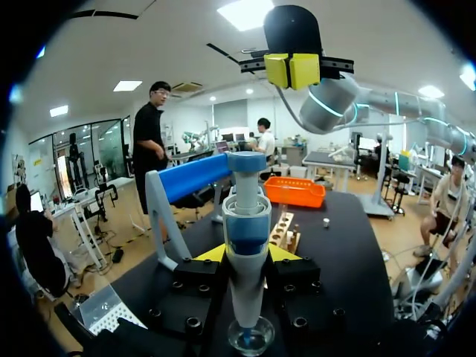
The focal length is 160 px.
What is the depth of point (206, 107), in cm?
606.9
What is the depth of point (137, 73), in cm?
201.3
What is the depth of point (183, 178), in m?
0.334
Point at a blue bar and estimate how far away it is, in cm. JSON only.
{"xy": [186, 178], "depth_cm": 34.1}
